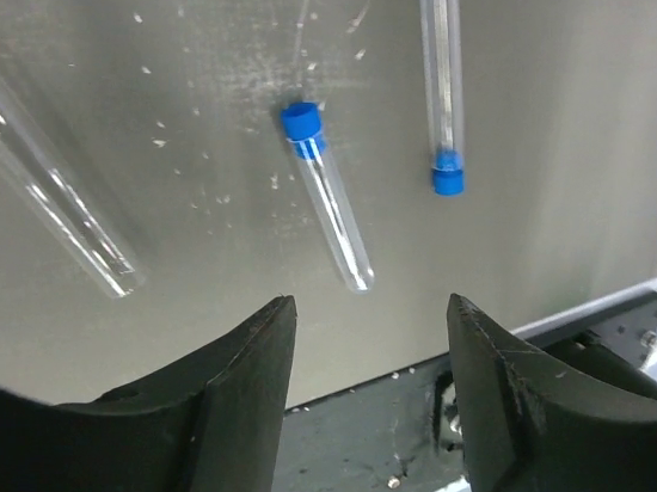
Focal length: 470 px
Input: how wide the blue-capped vial at <302, 124> is (mm)? Use a full sentence.
Output: The width of the blue-capped vial at <302, 124> is 13 millimetres.
Input: distance from camera to the blue-capped vial at <302, 124> (mm)? Use a full sentence.
Output: In this image, the depth of the blue-capped vial at <302, 124> is roughly 158 millimetres.
